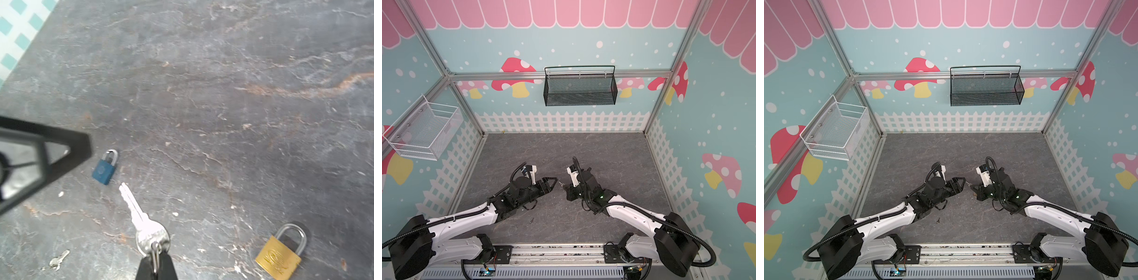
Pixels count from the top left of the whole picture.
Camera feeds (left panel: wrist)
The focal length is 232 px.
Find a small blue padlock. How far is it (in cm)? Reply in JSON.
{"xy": [105, 168], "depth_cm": 29.1}
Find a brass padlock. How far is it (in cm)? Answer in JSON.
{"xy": [279, 258], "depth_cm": 18.0}
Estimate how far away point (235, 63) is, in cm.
27.1
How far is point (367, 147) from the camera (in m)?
0.19
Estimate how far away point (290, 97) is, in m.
0.23
